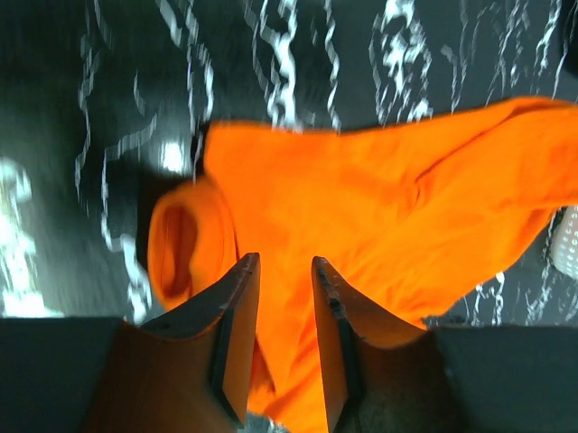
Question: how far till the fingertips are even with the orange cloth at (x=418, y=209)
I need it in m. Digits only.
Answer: 0.121

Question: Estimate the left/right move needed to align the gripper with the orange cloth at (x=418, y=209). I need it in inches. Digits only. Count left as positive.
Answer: -4.4

